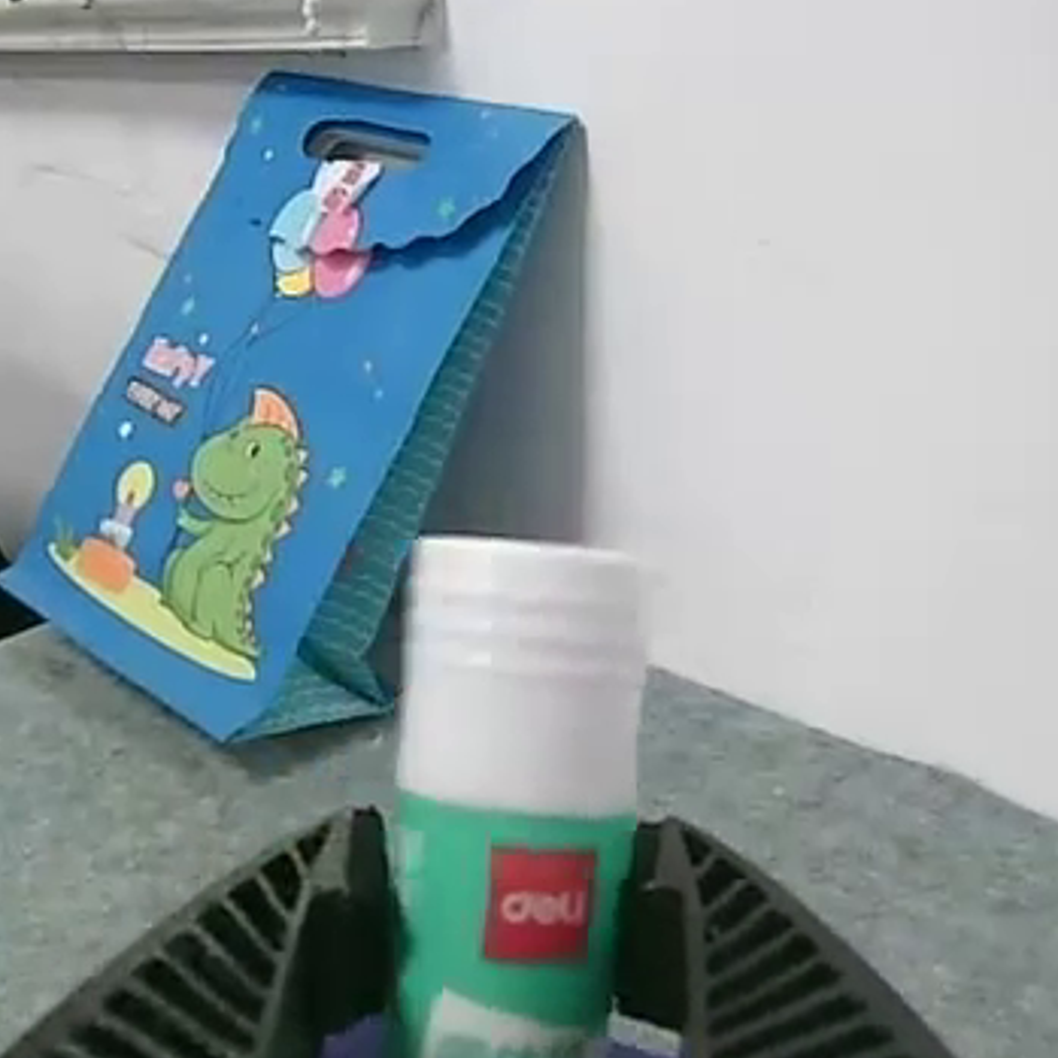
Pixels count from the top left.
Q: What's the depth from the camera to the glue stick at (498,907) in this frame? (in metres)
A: 0.116 metres
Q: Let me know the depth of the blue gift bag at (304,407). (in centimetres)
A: 52.5 centimetres
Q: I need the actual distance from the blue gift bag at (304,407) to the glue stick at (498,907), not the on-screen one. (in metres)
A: 0.428 metres
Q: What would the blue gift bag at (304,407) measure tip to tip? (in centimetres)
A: 26.2 centimetres
